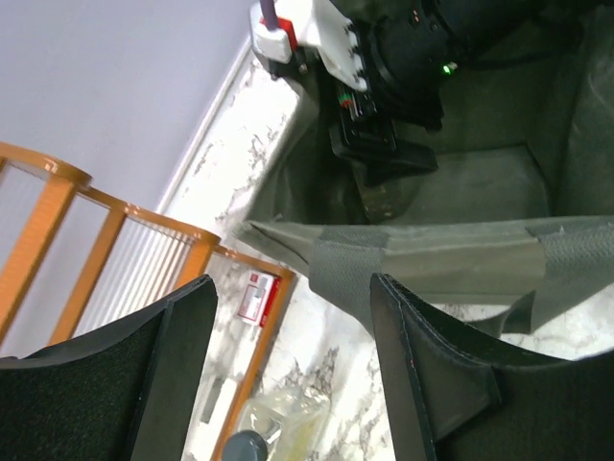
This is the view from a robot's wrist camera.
Which is further off, pixel 493,354 or pixel 77,62? Answer in a sentence.
It would be pixel 77,62.
Which is nearest the camera out of pixel 88,412 and pixel 60,258? Tell me briefly.
Closer: pixel 88,412
Is pixel 470,31 more in the foreground than pixel 559,202? (yes/no)
Yes
Camera-to-pixel 307,80 range? Roughly is fine. Tell me briefly.
Depth: 248 mm.
